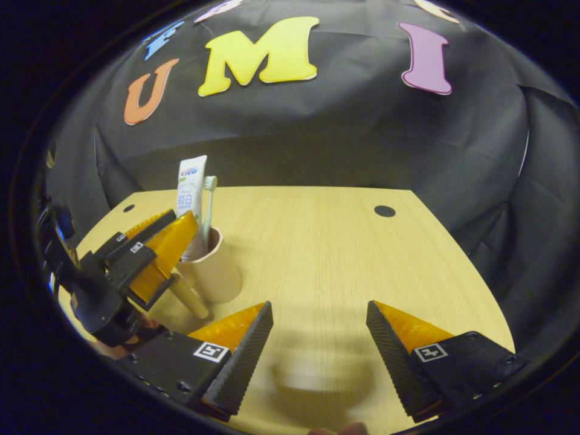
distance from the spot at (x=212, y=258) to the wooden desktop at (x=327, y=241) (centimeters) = 21.0
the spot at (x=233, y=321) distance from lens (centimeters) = 10.9
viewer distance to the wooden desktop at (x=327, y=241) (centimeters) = 34.3
